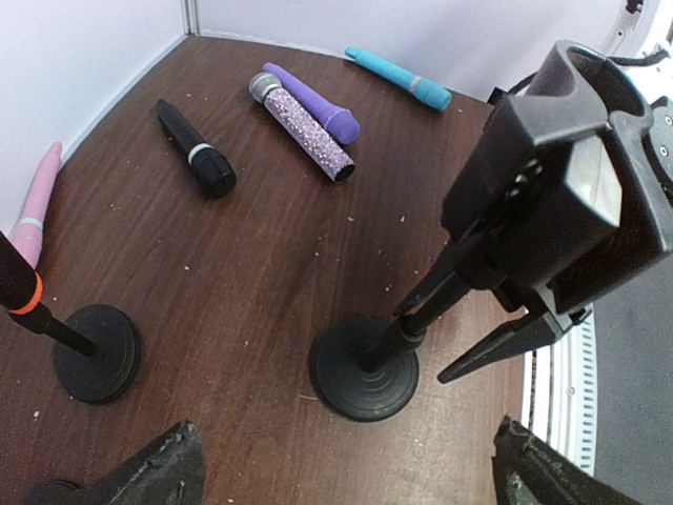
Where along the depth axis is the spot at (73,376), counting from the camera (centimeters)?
27.8 centimeters
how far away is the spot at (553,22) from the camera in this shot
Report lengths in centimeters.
50.1 centimeters
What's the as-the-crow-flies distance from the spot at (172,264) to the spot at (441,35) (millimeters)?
647 millimeters
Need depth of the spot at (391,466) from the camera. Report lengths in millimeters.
309 millimeters
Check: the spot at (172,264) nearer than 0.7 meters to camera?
yes
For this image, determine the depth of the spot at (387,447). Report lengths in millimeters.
318 millimeters
